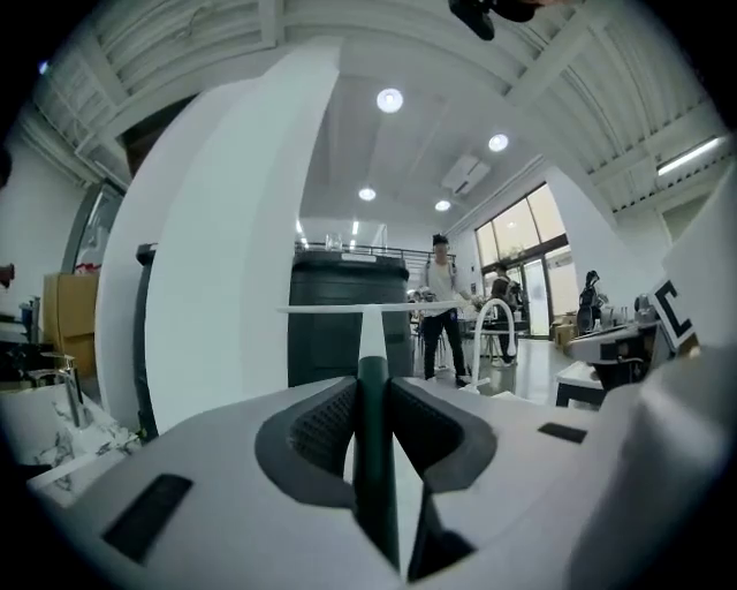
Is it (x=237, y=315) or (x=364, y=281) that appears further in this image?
(x=364, y=281)

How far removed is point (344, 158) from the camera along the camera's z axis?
13.234ft

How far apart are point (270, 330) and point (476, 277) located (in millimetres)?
7002

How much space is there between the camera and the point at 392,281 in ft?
2.357

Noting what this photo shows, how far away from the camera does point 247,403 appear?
6.1 centimetres

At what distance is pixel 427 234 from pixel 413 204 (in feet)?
4.129

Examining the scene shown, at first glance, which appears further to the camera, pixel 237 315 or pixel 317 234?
pixel 317 234

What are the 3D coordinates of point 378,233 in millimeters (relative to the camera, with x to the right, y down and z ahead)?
(257, -2123, 6023)

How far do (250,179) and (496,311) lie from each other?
3.224m

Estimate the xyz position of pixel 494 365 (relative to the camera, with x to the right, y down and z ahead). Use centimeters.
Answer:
(193.3, 114.9, 227.7)

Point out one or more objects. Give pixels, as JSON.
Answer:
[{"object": "long white blade", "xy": [381, 308]}]

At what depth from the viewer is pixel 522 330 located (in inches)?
42.12

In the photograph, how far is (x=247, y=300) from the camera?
0.726 ft

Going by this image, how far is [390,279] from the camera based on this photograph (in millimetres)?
719

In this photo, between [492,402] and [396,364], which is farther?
[396,364]

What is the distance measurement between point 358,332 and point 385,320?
0.115 m

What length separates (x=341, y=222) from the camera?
5713mm

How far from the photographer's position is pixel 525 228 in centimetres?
417.0
